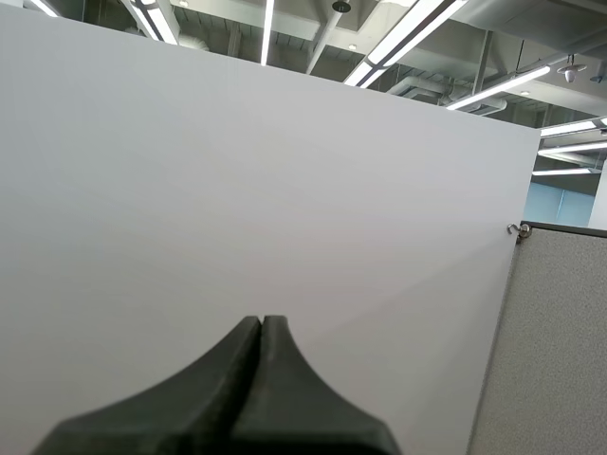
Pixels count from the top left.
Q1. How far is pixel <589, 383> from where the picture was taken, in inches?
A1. approx. 17 inches

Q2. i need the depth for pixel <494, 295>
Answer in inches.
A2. approx. 22 inches

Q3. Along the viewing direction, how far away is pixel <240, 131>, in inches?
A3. approx. 19 inches

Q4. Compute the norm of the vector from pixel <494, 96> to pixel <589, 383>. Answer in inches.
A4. approx. 171 inches

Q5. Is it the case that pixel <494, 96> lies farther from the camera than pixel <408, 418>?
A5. yep

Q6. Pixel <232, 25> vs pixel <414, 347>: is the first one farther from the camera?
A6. yep

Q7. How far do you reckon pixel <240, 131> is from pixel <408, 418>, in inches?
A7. approx. 20 inches

